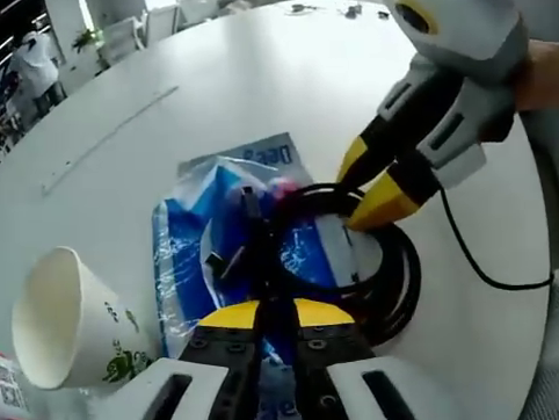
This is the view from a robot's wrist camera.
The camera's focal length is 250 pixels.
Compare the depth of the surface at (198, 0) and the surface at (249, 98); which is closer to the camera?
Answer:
The closer one is the surface at (249, 98).
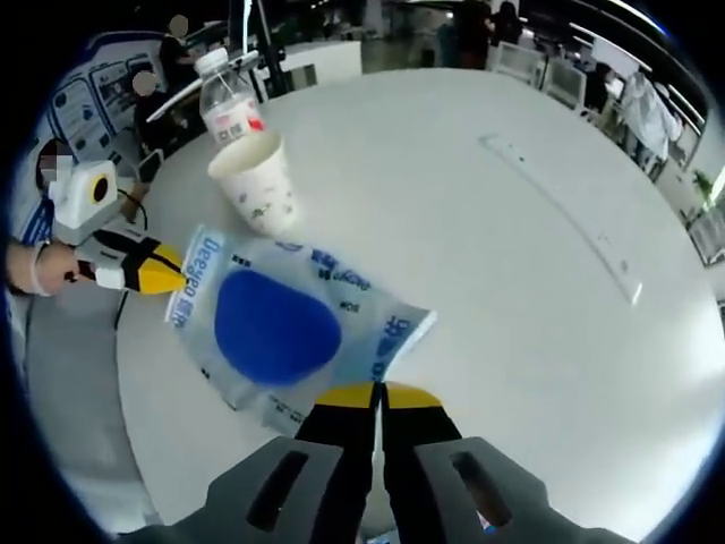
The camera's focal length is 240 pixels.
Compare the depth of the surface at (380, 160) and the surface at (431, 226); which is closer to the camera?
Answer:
The closer one is the surface at (431, 226).
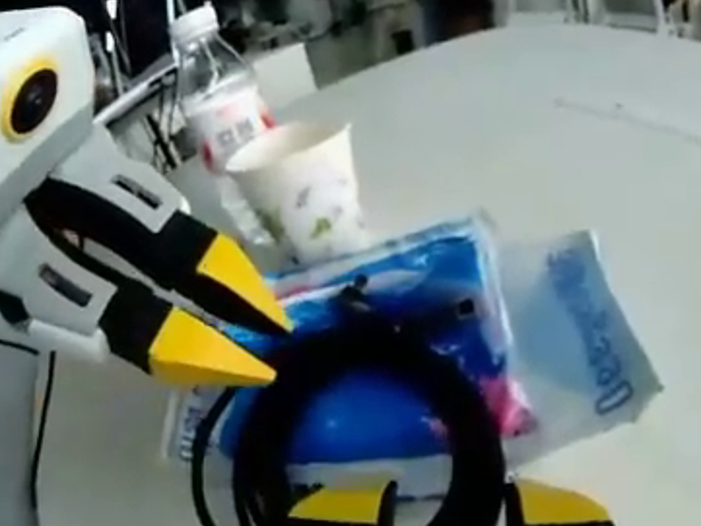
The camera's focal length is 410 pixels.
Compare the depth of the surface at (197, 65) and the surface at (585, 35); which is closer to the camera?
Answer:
The closer one is the surface at (197, 65).
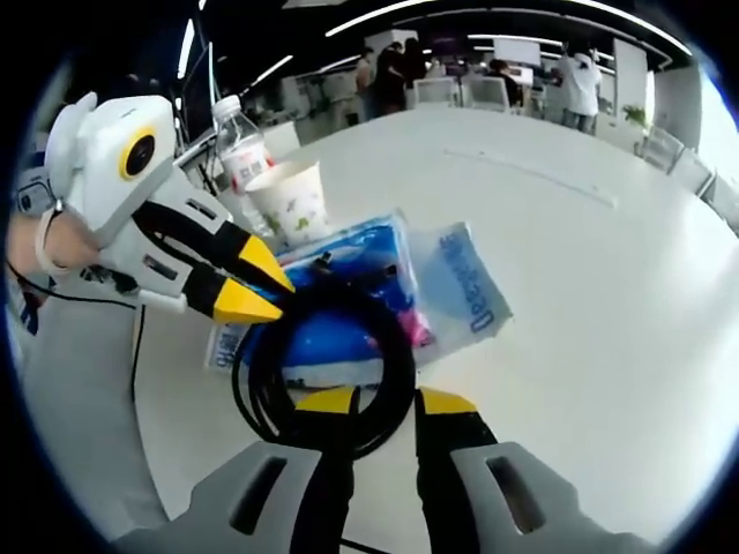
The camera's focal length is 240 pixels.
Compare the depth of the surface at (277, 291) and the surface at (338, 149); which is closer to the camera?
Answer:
The closer one is the surface at (277, 291).
